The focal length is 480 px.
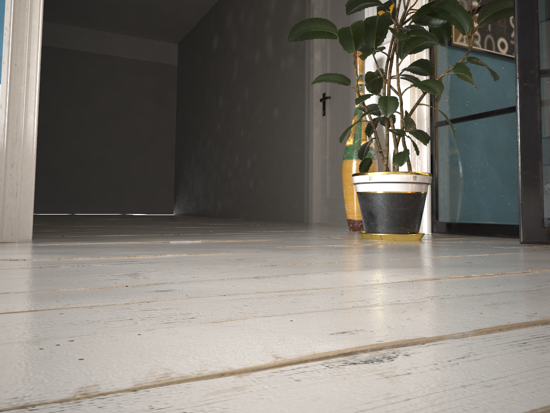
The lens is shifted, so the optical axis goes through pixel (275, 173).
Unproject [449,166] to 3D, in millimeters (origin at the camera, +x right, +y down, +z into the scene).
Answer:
(991, -40, 2703)

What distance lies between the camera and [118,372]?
1.25 feet

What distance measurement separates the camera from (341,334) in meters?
0.49

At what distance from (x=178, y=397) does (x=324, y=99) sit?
3.95 m

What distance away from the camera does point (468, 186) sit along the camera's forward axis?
8.47 feet

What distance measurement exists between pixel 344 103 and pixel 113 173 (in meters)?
4.99

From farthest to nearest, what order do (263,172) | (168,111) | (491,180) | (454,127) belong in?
(168,111)
(263,172)
(454,127)
(491,180)

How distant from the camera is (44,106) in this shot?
290 inches

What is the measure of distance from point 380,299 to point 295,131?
3.84 meters

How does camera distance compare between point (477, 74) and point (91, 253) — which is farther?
point (477, 74)

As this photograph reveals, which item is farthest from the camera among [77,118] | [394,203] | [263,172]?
[77,118]

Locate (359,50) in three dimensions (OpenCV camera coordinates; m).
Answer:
(0.43, -0.63, 2.44)

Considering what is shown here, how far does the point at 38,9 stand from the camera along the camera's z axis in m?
1.91

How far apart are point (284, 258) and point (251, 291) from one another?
0.50m

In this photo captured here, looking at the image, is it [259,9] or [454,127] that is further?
[259,9]

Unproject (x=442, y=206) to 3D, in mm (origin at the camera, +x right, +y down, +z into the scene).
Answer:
(963, 185, 2735)

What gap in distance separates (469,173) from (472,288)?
1.91m

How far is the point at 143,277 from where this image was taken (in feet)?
2.95

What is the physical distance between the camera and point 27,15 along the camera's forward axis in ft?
6.18

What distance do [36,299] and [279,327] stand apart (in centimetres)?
38

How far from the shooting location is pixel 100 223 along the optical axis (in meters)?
3.62

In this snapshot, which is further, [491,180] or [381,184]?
[491,180]

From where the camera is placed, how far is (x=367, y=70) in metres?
3.16
